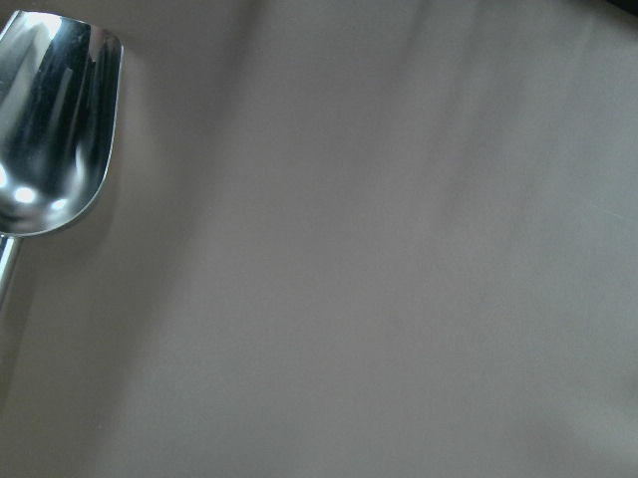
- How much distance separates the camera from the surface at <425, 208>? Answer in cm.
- 33.9 cm
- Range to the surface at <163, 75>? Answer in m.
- 0.314 m
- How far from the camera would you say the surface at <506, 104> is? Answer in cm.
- 33.7 cm
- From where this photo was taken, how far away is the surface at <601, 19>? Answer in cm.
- 33.7 cm
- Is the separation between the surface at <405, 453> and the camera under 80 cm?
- yep
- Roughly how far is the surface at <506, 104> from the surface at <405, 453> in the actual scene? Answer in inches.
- 10.8 in
